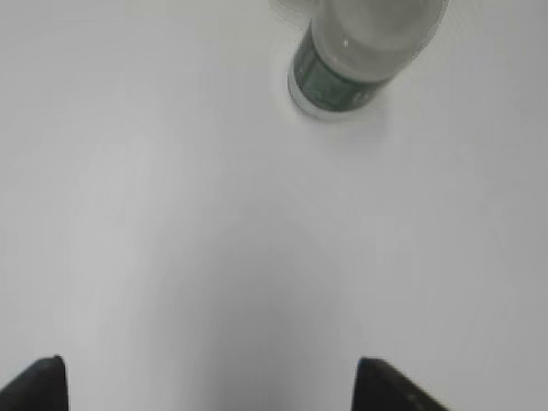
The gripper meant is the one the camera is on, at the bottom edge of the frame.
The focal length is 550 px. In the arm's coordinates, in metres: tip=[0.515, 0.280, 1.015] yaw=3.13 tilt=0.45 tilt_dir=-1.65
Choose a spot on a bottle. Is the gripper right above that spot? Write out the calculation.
Bottle: at (359, 42)
Going straight down, the gripper lands at: (189, 329)
Offset right in the picture ≈ 0.079 m
Offset up in the picture ≈ 0.145 m
Picture right, in the arm's axes = (cos(yaw), sin(yaw)) = (cos(3.13), sin(3.13)) = (-1.000, 0.012)
Picture up, in the arm's axes = (-sin(yaw), cos(yaw)) = (-0.012, -1.000)
Move = offset right × picture right + offset up × picture up = 0.079 × (-1.000, 0.012) + 0.145 × (-0.012, -1.000) = (-0.081, -0.144) m
Target = tip + move = (0.515, 0.280) + (-0.081, -0.144) = (0.434, 0.136) m
Length of the move = √((-0.081)² + (-0.144)²) = 0.165 m
Lined up (within 0.02 m)? 0.165 ≥ 0.02, so no
